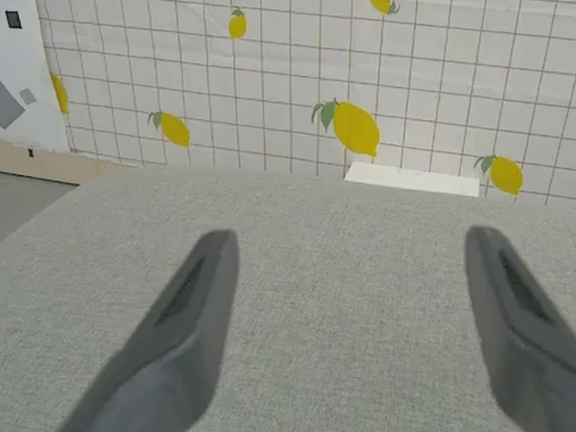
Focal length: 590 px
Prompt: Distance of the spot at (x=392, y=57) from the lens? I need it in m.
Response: 0.925 metres.

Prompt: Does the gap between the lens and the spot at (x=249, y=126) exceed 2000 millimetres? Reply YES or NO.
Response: NO.

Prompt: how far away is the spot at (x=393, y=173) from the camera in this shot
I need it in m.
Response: 0.990 metres.

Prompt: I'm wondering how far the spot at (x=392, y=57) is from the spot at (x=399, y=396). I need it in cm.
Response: 74.3 centimetres.

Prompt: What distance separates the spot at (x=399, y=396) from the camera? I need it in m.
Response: 0.273 metres.

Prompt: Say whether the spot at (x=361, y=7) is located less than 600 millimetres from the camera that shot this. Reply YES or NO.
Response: NO.

